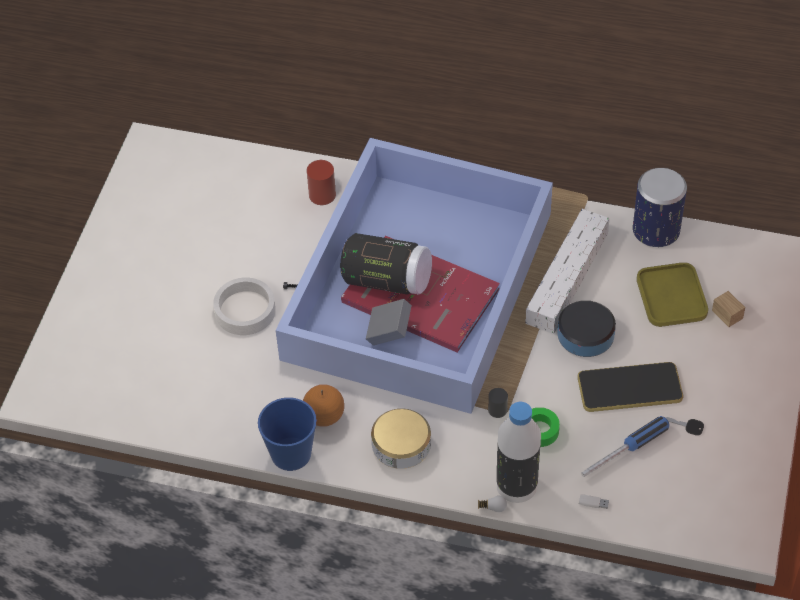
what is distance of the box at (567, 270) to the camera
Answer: 2.76 m
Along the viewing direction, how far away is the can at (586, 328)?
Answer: 2.69 m
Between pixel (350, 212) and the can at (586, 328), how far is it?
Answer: 0.42 m
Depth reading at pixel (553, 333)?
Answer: 2.73 m
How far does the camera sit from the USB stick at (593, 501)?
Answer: 2.54 m
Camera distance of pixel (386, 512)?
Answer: 3.56 m
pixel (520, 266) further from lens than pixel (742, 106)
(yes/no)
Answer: no
